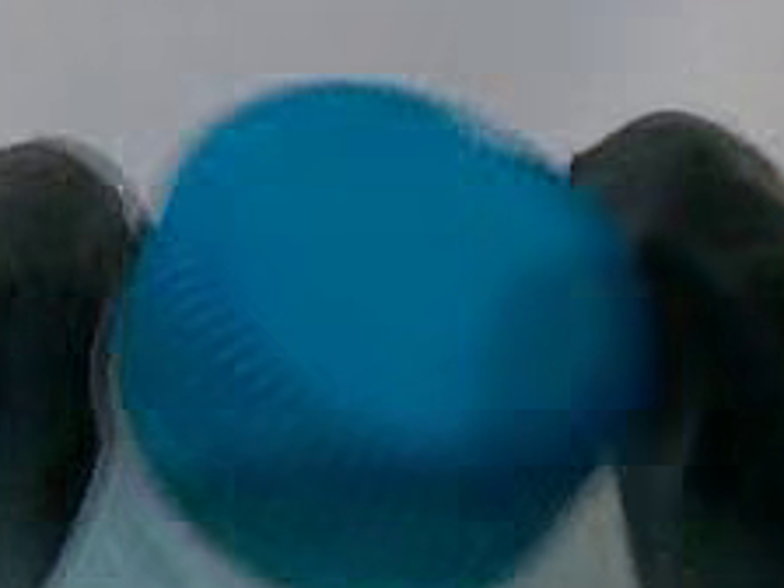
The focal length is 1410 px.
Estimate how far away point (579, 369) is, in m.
0.08
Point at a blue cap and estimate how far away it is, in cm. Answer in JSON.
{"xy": [379, 365], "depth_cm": 7.8}
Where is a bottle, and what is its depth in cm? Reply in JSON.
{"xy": [278, 558], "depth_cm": 8.3}
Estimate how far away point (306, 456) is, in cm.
7.8
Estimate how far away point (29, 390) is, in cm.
7.7
